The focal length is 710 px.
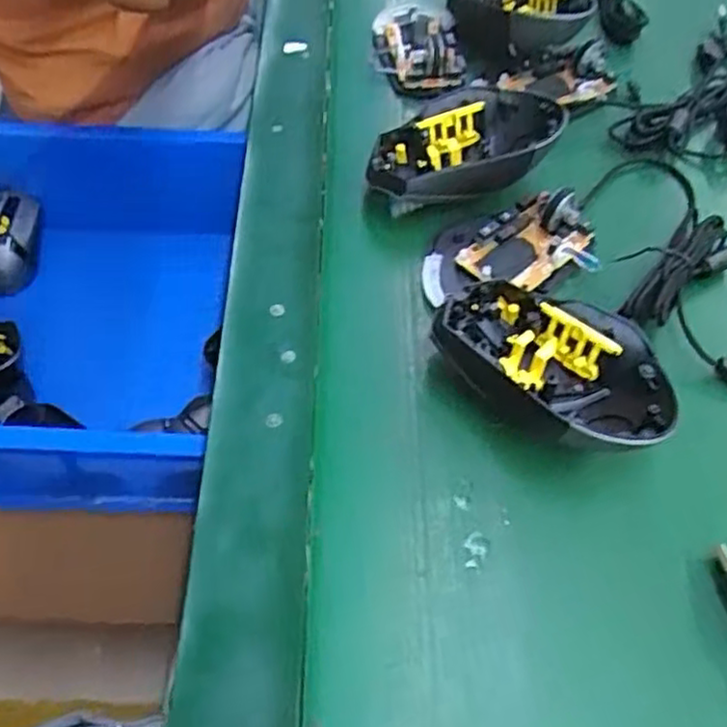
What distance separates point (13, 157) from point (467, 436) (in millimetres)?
659

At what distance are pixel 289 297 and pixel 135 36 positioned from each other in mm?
507

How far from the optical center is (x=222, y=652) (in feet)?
0.953

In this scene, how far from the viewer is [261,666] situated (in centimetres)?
28.8

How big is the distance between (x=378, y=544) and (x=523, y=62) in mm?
349

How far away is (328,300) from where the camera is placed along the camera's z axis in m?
0.397

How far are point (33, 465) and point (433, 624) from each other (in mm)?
431

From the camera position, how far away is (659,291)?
1.230ft

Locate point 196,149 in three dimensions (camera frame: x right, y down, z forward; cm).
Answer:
(-18.2, -23.2, 77.2)

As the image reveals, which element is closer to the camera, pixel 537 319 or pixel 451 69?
pixel 537 319

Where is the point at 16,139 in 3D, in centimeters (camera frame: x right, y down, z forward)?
(-36.8, -23.8, 75.4)

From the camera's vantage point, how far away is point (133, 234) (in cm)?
87.9

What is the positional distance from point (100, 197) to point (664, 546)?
0.726m

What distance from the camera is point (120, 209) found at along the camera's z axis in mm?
846

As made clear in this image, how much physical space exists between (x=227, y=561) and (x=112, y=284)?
58.4 cm

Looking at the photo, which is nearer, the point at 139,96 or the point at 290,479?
the point at 290,479

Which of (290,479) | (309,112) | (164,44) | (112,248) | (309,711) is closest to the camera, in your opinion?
(309,711)

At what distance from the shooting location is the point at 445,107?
43.3cm

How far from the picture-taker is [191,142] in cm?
75.9

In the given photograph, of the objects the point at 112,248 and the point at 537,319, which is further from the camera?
the point at 112,248

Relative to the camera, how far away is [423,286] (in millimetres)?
399

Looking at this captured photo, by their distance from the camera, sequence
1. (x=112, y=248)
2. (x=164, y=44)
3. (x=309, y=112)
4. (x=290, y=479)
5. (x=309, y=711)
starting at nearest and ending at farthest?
(x=309, y=711) < (x=290, y=479) < (x=309, y=112) < (x=164, y=44) < (x=112, y=248)

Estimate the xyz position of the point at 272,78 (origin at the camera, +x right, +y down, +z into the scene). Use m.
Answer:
(-0.063, -0.198, 0.493)
